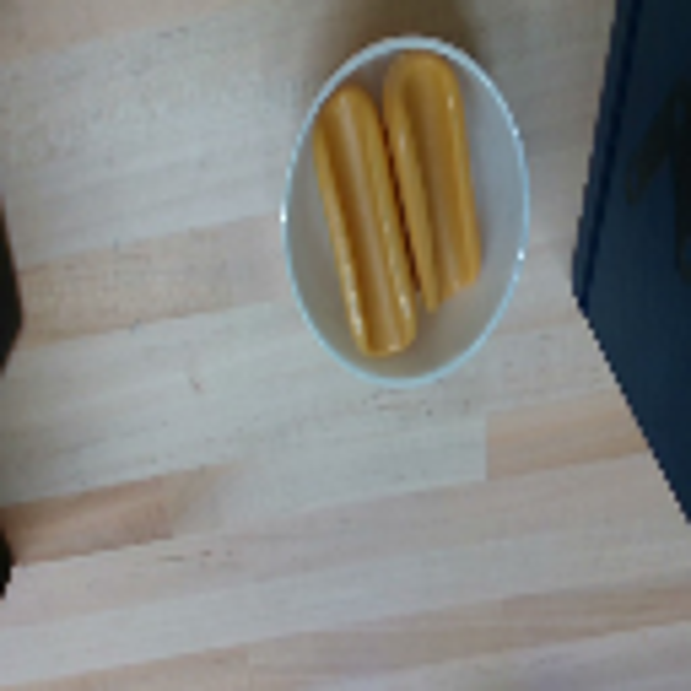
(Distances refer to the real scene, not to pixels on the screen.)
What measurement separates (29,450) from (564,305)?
301mm

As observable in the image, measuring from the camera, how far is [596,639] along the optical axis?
17.08 inches

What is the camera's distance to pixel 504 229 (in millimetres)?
301

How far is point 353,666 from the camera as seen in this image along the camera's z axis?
1.449 feet

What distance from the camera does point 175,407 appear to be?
372mm

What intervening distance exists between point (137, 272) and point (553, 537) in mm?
266

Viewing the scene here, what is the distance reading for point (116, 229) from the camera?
336 mm

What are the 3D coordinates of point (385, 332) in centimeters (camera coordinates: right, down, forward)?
(1.9, -0.4, 31.2)

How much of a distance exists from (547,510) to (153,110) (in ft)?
0.899

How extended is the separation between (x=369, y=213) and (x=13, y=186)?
175 millimetres

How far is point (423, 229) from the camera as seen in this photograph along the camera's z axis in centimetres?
30.0

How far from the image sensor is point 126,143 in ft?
1.051

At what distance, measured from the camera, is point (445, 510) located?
39.7 cm

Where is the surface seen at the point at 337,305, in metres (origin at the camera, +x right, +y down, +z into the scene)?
(-0.004, -0.014, 0.317)

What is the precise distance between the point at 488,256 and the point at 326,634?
22.4 centimetres

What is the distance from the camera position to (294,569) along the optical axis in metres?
0.413

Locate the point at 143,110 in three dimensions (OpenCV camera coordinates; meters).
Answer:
(-0.095, -0.082, 0.315)

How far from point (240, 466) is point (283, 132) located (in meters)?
0.149
